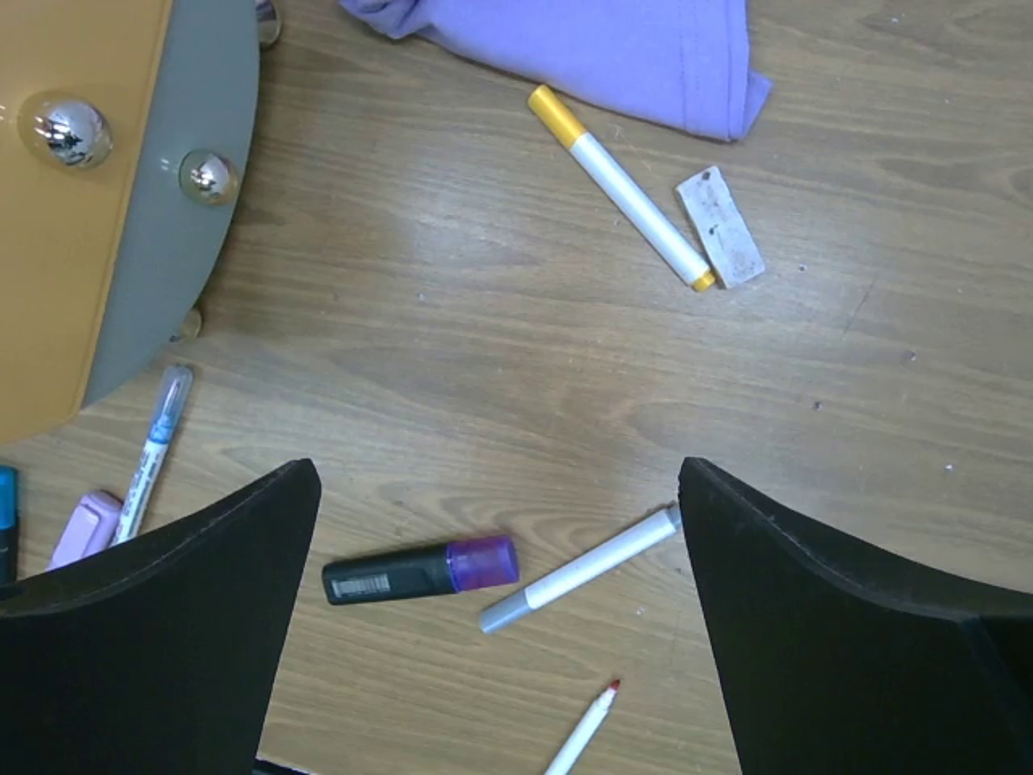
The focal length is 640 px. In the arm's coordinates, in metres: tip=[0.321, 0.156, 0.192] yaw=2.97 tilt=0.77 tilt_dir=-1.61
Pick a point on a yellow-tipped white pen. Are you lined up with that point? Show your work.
Yellow-tipped white pen: at (575, 138)
Where the gripper would land, going straight down: (551, 390)
Gap right in the image ≈ 0.013 m
Gap up in the image ≈ 0.120 m
Image right, in the arm's axes = (cos(yaw), sin(yaw)) = (cos(2.97), sin(2.97)) = (-0.985, 0.171)
Image up, in the arm's axes = (-sin(yaw), cos(yaw)) = (-0.171, -0.985)
Move = gap right × image right + gap up × image up = 0.013 × (-0.985, 0.171) + 0.120 × (-0.171, -0.985) = (-0.033, -0.116) m
New position = tip + move = (0.321, 0.156) + (-0.033, -0.116) = (0.288, 0.040) m
Distance to move = √((-0.033)² + (-0.116)²) = 0.121 m
Lined up (within 0.02 m)? 0.121 ≥ 0.02, so no
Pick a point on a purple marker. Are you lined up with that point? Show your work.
Purple marker: at (443, 569)
Where the gripper would land, going straight down: (551, 390)
Gap right in the image ≈ -0.056 m
Gap up in the image ≈ -0.092 m
Image right, in the arm's axes = (cos(yaw), sin(yaw)) = (cos(2.97), sin(2.97)) = (-0.985, 0.171)
Image up, in the arm's axes = (-sin(yaw), cos(yaw)) = (-0.171, -0.985)
Move = gap right × image right + gap up × image up = -0.056 × (-0.985, 0.171) + (-0.092) × (-0.171, -0.985) = (0.071, 0.081) m
New position = tip + move = (0.321, 0.156) + (0.071, 0.081) = (0.392, 0.237) m
Distance to move = √(0.071² + 0.081²) = 0.108 m
Lined up (within 0.02 m)? 0.108 ≥ 0.02, so no
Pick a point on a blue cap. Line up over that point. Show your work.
Blue cap: at (8, 477)
Where the gripper would land, going straight down: (551, 390)
Gap right in the image ≈ -0.310 m
Gap up in the image ≈ -0.050 m
Image right, in the arm's axes = (cos(yaw), sin(yaw)) = (cos(2.97), sin(2.97)) = (-0.985, 0.171)
Image up, in the arm's axes = (-sin(yaw), cos(yaw)) = (-0.171, -0.985)
Move = gap right × image right + gap up × image up = -0.310 × (-0.985, 0.171) + (-0.050) × (-0.171, -0.985) = (0.314, -0.004) m
New position = tip + move = (0.321, 0.156) + (0.314, -0.004) = (0.635, 0.152) m
Distance to move = √(0.314² + (-0.004)²) = 0.314 m
Lined up before moving (within 0.02 m)? 0.314 ≥ 0.02, so no
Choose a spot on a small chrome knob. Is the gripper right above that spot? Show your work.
Small chrome knob: at (62, 128)
Where the gripper would land, going straight down: (551, 390)
Gap right in the image ≈ -0.134 m
Gap up in the image ≈ 0.094 m
Image right, in the arm's axes = (cos(yaw), sin(yaw)) = (cos(2.97), sin(2.97)) = (-0.985, 0.171)
Image up, in the arm's axes = (-sin(yaw), cos(yaw)) = (-0.171, -0.985)
Move = gap right × image right + gap up × image up = -0.134 × (-0.985, 0.171) + 0.094 × (-0.171, -0.985) = (0.116, -0.116) m
New position = tip + move = (0.321, 0.156) + (0.116, -0.116) = (0.437, 0.040) m
Distance to move = √(0.116² + (-0.116)²) = 0.164 m
Lined up (within 0.02 m)? 0.164 ≥ 0.02, so no
